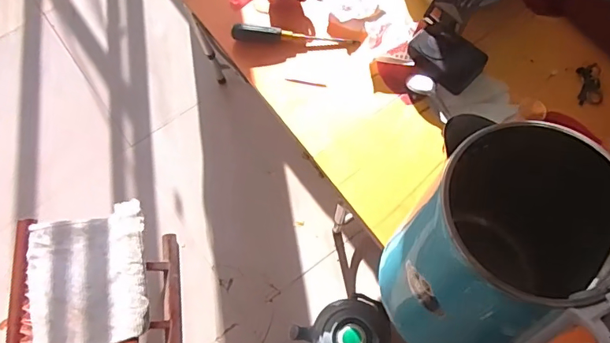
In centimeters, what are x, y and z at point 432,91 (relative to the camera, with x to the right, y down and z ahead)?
(21.3, -13.4, 77.6)

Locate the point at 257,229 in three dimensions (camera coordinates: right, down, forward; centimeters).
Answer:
(-12.8, 15.8, 128.4)

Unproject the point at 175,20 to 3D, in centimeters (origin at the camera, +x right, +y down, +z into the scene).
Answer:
(-40.0, -46.9, 146.1)

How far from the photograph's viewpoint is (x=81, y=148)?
4.436 ft

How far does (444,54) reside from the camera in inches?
30.23

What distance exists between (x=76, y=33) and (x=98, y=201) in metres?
0.545

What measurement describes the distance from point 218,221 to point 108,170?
0.351m

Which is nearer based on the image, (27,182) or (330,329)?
(330,329)

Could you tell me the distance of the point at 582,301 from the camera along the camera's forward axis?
0.853 feet

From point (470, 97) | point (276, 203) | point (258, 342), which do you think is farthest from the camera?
point (276, 203)

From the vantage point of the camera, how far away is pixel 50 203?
50.88 inches

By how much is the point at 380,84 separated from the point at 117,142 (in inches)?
33.97

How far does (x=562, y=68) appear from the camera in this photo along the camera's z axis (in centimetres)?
80.0

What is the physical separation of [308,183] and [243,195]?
184 millimetres

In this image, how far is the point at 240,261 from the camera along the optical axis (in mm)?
1260

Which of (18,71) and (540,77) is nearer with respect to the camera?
(540,77)

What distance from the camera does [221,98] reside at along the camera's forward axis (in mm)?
1391

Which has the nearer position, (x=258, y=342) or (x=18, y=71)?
(x=258, y=342)

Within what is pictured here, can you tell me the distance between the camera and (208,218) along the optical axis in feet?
4.233

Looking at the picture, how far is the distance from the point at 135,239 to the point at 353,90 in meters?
0.541

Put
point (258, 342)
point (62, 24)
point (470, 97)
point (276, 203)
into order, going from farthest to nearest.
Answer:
point (62, 24) → point (276, 203) → point (258, 342) → point (470, 97)

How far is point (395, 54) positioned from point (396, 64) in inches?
0.63

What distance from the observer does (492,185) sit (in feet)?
1.479
